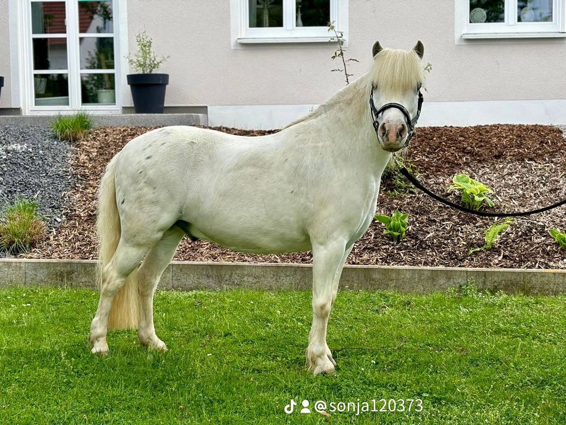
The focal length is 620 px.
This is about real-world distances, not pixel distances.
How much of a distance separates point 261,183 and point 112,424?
171 cm

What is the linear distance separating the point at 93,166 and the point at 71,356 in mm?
4615

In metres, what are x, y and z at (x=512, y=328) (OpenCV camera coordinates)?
(1.85, 0.94, 4.99)

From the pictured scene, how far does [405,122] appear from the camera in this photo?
141 inches

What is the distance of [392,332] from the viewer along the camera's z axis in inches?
195

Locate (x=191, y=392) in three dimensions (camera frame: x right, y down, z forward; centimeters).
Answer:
(-55, 109, 374)

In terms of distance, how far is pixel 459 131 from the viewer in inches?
378

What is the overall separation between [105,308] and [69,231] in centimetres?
306

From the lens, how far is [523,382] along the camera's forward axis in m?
3.93

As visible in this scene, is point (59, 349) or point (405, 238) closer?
point (59, 349)

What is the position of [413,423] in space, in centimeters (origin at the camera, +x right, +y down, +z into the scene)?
(71, 115, 336)

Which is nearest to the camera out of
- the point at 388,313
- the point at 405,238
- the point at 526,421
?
the point at 526,421

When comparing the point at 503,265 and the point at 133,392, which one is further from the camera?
the point at 503,265

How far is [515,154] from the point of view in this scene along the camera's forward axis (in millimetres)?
8609

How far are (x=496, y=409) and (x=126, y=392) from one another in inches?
85.4

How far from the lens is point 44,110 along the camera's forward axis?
37.8ft

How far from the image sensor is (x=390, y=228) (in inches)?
265

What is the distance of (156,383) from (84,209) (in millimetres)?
4146

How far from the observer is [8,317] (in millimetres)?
5207

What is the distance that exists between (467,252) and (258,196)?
10.6 feet

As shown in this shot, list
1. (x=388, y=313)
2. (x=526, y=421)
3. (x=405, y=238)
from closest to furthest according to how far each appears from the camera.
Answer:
(x=526, y=421) → (x=388, y=313) → (x=405, y=238)

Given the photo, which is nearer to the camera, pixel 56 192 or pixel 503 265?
pixel 503 265

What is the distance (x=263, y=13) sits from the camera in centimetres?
1117
